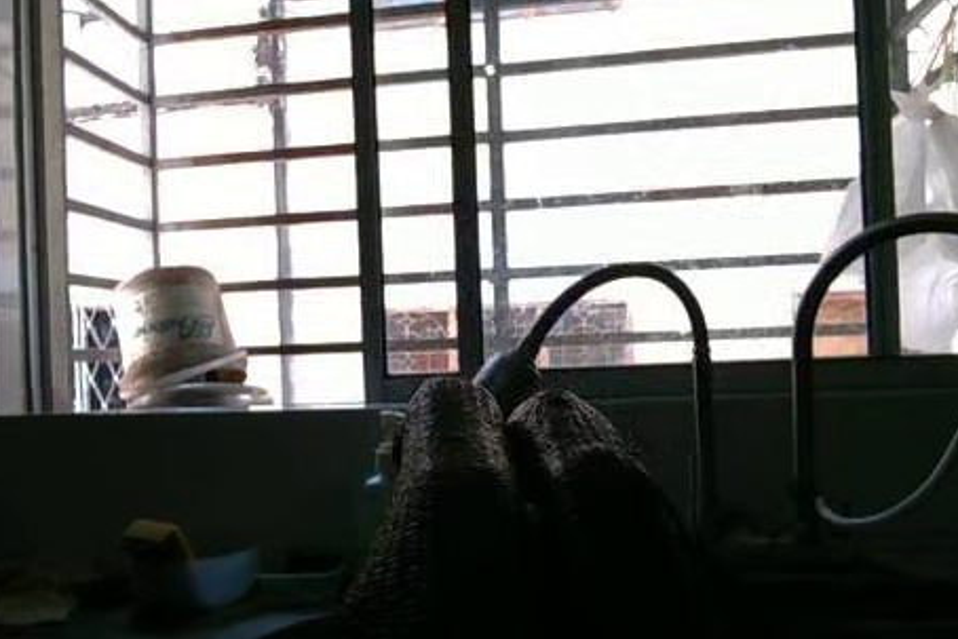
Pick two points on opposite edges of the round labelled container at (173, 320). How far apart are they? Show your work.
True size ≈ 15.7 cm
Edge pixels: (165, 269), (184, 381)
Size in the image = √((184 - 165)² + (381 - 269)²) = 114 px
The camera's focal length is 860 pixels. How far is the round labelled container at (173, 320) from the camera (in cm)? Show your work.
Distance from the camera = focal length × true size / size in the image = 860 × 15.7 / 114 = 118.4 cm
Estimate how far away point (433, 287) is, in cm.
97.2
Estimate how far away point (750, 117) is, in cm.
105.2
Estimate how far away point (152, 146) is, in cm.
132.0
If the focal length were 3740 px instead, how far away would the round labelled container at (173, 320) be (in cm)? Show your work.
Distance from the camera = focal length × true size / size in the image = 3740 × 15.7 / 114 = 515.1 cm
